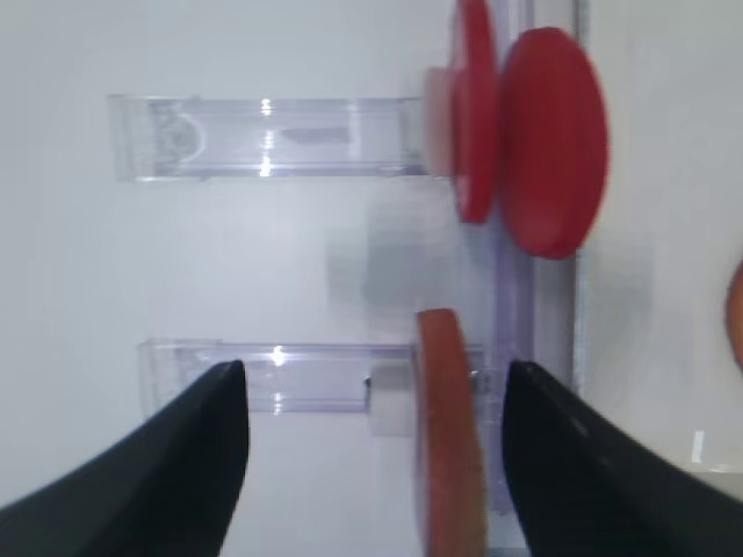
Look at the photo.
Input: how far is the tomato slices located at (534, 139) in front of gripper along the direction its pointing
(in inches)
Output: 3.5 in.
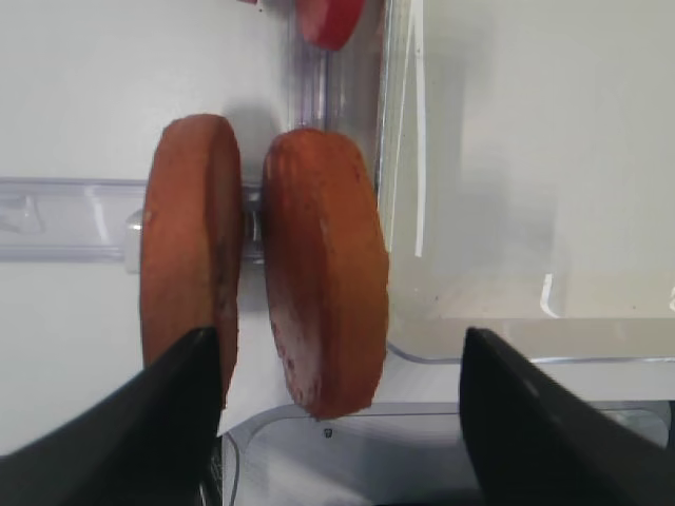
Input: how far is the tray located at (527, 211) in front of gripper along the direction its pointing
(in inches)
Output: 4.6 in.
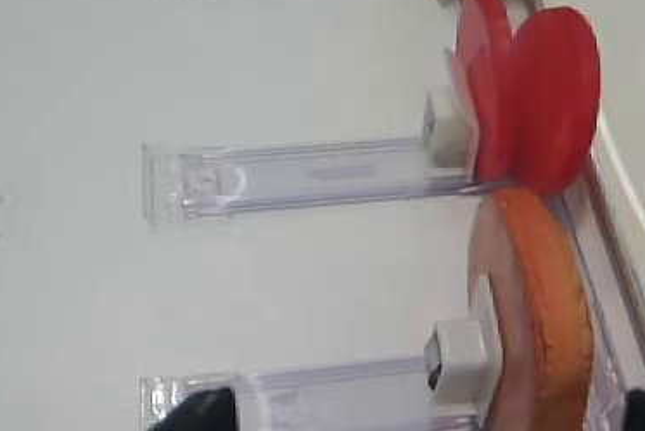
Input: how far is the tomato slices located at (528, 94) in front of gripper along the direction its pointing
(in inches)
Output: 9.6 in.
